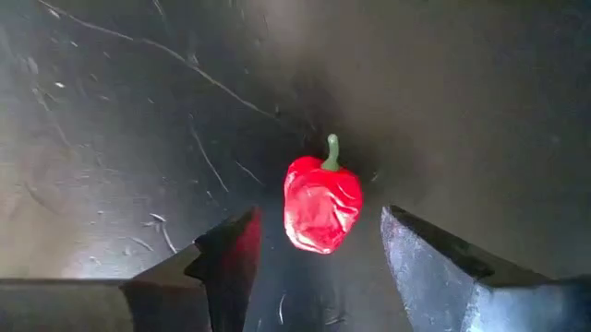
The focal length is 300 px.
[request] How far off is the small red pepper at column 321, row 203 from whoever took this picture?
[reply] about 9.5 cm
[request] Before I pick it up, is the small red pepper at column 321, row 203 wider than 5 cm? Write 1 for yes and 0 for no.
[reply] 0
